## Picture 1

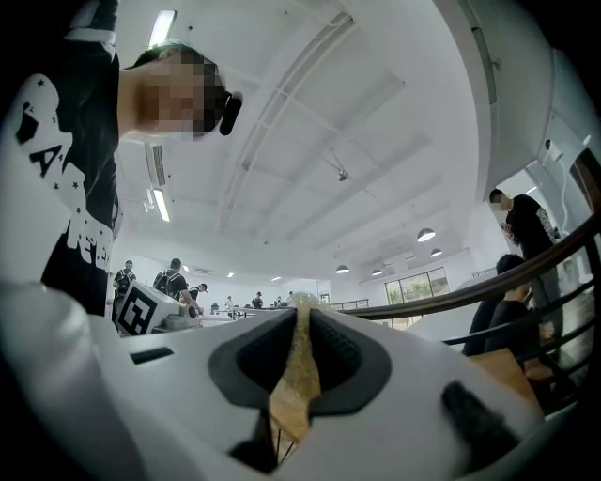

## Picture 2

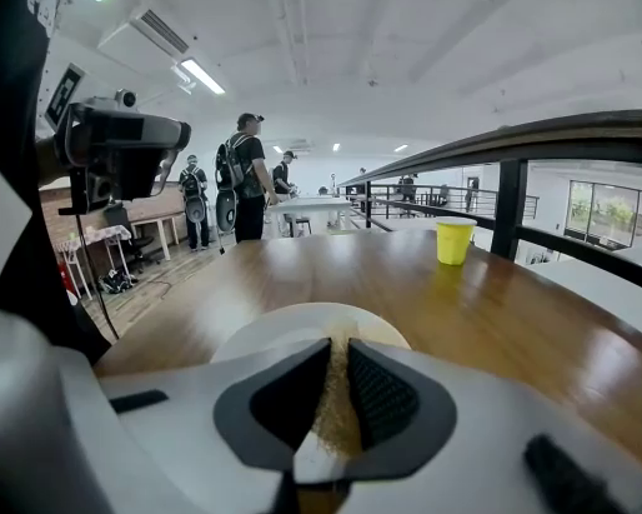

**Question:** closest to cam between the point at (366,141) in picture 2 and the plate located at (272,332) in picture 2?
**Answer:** The plate located at (272,332) in picture 2.

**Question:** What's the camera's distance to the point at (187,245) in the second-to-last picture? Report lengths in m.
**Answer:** 3.54 meters.

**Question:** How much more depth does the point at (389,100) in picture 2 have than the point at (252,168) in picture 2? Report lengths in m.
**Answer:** 1.43 meters.

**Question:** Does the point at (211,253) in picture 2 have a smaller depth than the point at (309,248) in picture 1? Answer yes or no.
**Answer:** Yes.

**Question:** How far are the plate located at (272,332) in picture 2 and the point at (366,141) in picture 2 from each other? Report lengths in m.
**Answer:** 4.66 meters.

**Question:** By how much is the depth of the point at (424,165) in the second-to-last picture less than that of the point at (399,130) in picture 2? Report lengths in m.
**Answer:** 0.98 meters.

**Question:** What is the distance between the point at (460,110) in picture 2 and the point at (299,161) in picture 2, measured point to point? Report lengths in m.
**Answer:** 4.12 meters.

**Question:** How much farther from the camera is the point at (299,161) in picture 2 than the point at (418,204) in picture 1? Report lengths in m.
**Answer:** 0.87 meters.

